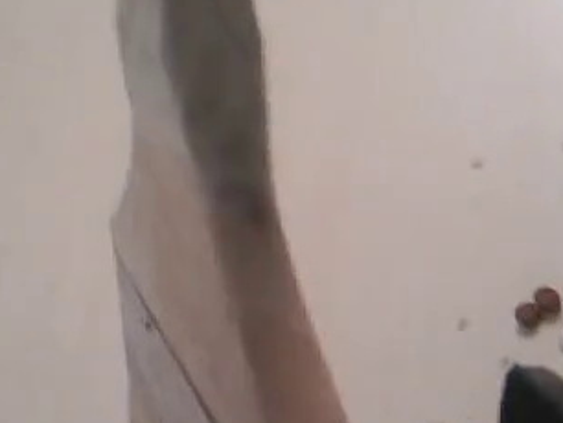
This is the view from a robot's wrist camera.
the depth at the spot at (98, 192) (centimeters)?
44.3 cm
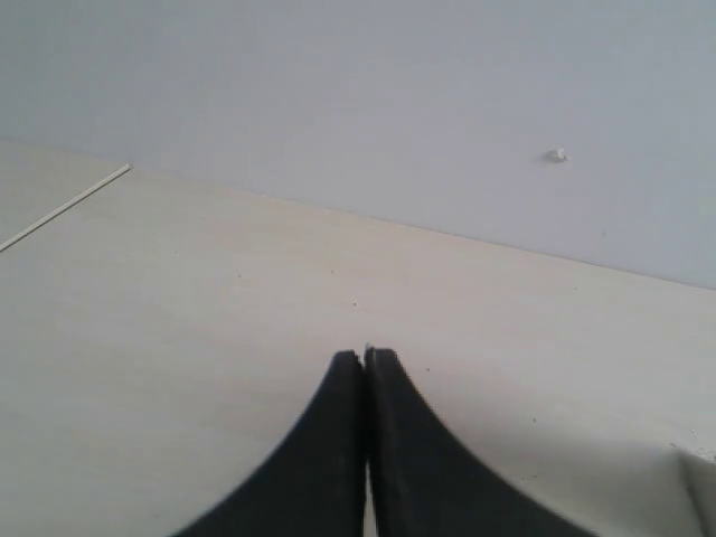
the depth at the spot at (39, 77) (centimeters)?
67.4 cm
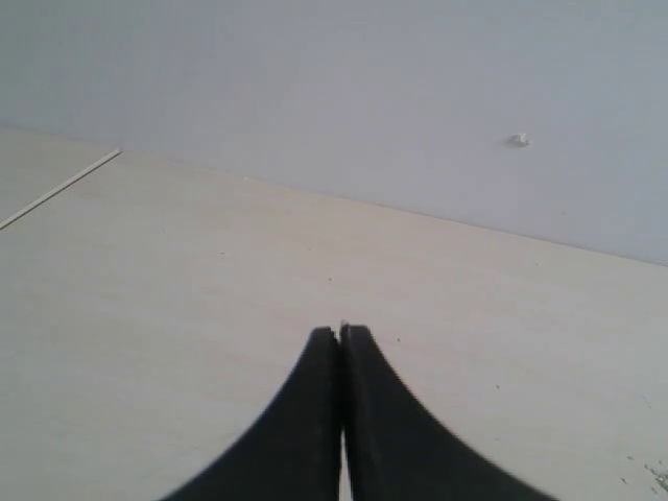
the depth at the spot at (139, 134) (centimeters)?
70.1 cm
